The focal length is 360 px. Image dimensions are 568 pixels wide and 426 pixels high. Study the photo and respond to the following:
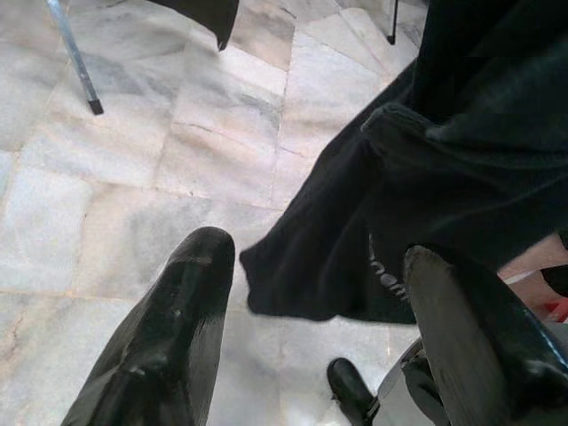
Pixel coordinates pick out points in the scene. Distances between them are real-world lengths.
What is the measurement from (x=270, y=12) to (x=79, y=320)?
1095 millimetres

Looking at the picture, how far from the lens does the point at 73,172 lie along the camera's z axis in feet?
2.510

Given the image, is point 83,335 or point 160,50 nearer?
point 83,335

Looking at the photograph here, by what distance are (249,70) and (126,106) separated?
1.226ft

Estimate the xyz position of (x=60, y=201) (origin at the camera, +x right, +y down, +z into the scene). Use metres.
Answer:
(-0.475, -0.031, 0.729)

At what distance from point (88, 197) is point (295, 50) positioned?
2.589ft

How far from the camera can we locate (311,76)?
1.131 m

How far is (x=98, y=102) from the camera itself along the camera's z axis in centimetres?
84.2

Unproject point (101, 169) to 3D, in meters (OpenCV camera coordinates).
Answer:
(-0.421, -0.102, 0.788)

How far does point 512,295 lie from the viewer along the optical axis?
7.1 centimetres

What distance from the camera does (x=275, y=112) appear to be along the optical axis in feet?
3.343

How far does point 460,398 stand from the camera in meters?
0.071

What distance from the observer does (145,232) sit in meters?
0.756

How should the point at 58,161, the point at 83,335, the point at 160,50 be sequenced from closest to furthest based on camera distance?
the point at 83,335 < the point at 58,161 < the point at 160,50

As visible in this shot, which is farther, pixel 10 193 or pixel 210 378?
pixel 10 193

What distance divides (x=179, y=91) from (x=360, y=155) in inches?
36.18

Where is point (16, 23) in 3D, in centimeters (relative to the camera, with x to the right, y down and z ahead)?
(-69.3, -48.5, 89.1)

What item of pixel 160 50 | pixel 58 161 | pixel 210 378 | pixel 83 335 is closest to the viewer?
pixel 210 378

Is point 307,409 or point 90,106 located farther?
point 90,106

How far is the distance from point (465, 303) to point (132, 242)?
75.9 centimetres

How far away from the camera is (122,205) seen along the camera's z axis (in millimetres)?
766

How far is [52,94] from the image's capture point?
834 millimetres

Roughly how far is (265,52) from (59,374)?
0.980 metres
